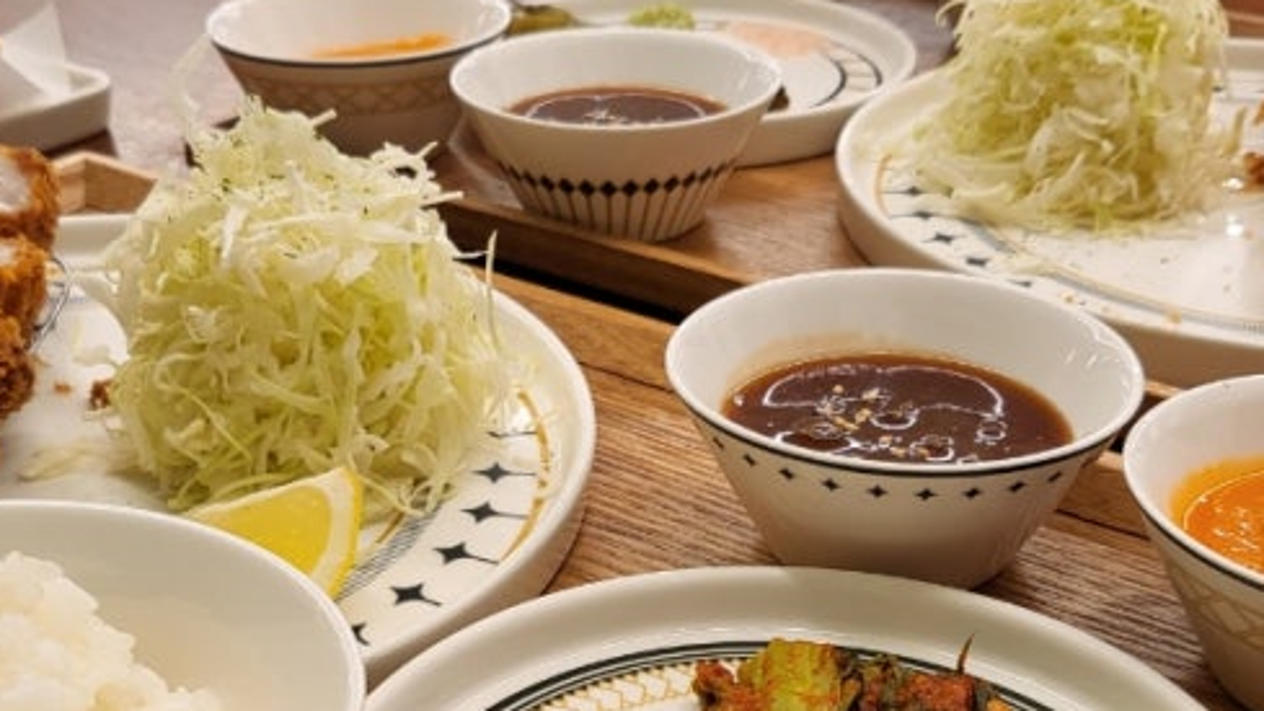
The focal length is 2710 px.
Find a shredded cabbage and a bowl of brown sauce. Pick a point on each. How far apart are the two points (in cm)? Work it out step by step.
Shredded cabbage: at (301, 324), depth ≈ 58.1 cm
Bowl of brown sauce: at (900, 414), depth ≈ 55.6 cm
Offset in the image plane ≈ 12.7 cm
Depth offset = 58.1 - 55.6 = 2.5 cm
Distance = sqrt(offset in the image plane^2 + depth offset^2) = sqrt(12.7^2 + 2.5^2) = 12.9 cm
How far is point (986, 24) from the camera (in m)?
0.716
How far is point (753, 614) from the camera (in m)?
0.530
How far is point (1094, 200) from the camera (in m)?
0.685
